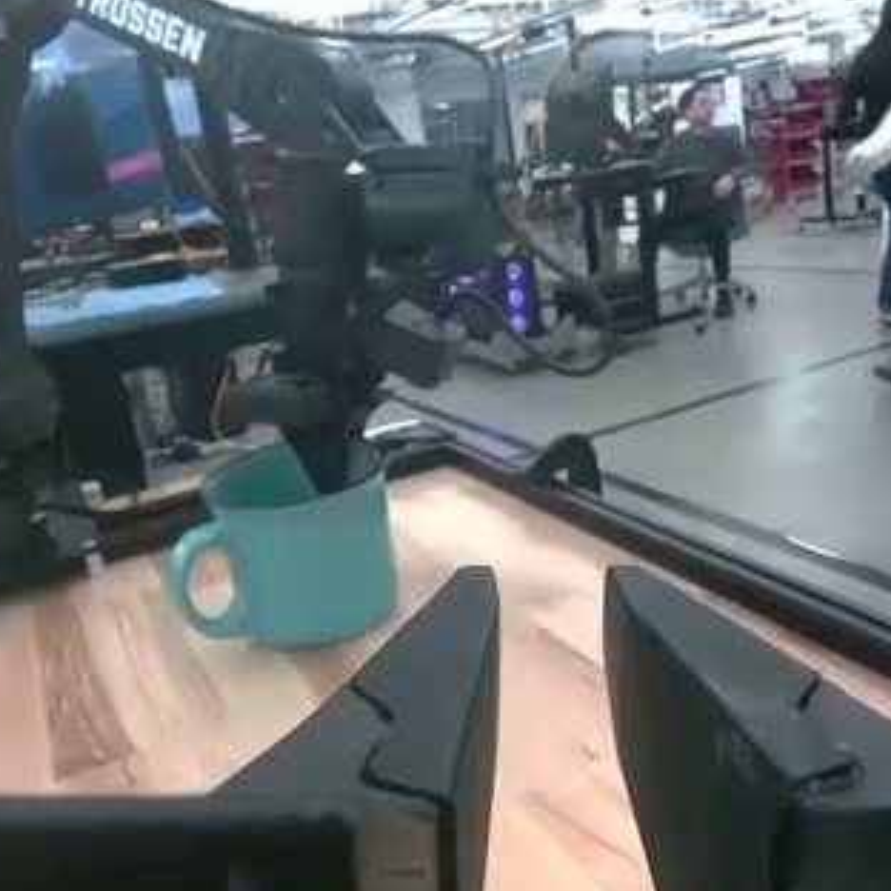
the teal-blue mug width (real):
12.6 centimeters
